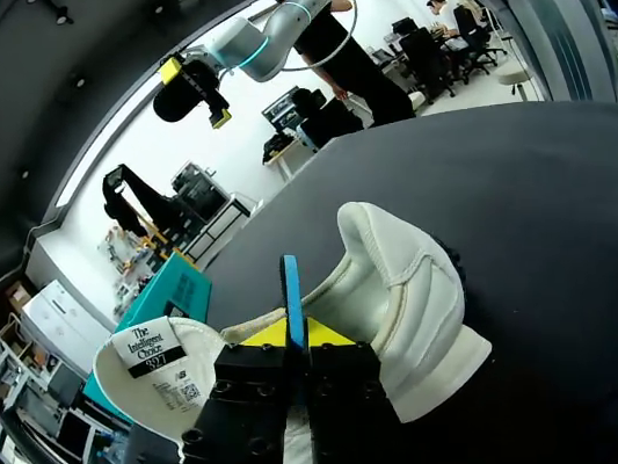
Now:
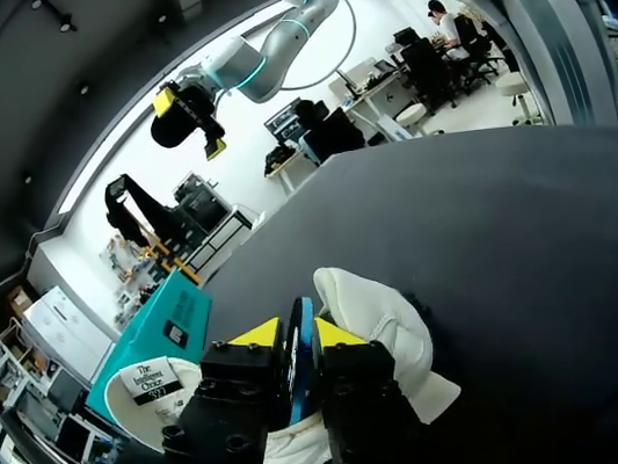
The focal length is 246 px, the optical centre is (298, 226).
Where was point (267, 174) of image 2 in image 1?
[265, 162]
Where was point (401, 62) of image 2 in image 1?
[400, 51]
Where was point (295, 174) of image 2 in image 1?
[293, 161]
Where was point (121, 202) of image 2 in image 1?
[119, 192]
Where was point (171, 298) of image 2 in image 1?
[170, 279]
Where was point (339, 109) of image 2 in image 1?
[336, 98]
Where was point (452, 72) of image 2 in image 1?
[451, 62]
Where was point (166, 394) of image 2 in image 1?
[166, 364]
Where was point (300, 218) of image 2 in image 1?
[302, 198]
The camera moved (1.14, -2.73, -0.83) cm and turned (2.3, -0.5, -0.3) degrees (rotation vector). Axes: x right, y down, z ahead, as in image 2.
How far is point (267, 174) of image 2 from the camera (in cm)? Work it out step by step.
Same point in image 1: (265, 162)
Lens distortion: small
With the camera's turn undone = (265, 162) rotated by (-2.3, 0.5, 0.3) degrees = (268, 172)
Parallax in y = 172 - 174 = -2 px, too small to triangulate
Estimated depth ≈ 273.3 cm
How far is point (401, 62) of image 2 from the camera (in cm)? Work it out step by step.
Same point in image 1: (400, 51)
Lens distortion: too large to triangulate
Estimated depth ≈ 299.0 cm
